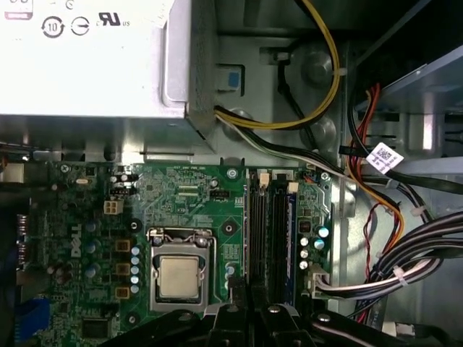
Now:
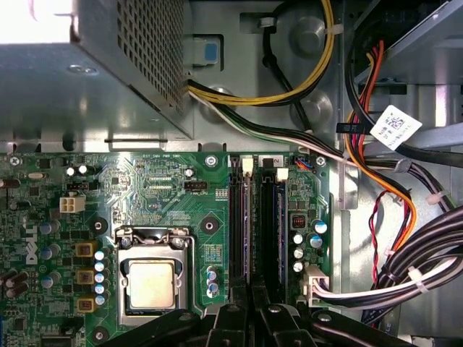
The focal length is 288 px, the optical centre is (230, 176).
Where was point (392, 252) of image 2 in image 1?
[382, 254]
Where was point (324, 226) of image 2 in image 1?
[326, 231]
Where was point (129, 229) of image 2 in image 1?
[161, 229]
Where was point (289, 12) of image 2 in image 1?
[301, 48]
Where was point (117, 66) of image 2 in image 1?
[195, 121]
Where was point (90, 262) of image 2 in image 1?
[126, 256]
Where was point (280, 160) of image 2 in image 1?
[290, 174]
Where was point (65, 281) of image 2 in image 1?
[104, 272]
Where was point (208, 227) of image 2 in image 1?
[228, 229]
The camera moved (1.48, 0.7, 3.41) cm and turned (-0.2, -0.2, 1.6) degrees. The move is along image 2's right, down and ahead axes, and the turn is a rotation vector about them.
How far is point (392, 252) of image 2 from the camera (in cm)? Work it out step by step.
In image 1: (382, 254)
Lens distortion: small
Without the rotation = (382, 254) rotated by (0.2, 0.2, -1.6) degrees = (385, 249)
Shift in x = 385 - 392 = -7 px, too small to triangulate
Estimated depth: about 18.7 cm
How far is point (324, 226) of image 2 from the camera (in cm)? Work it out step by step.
In image 1: (326, 231)
Lens distortion: small
Without the rotation = (326, 231) rotated by (0.2, 0.2, -1.6) degrees = (329, 227)
Shift in x = 329 - 324 = 5 px, too small to triangulate
Estimated depth: about 18.4 cm
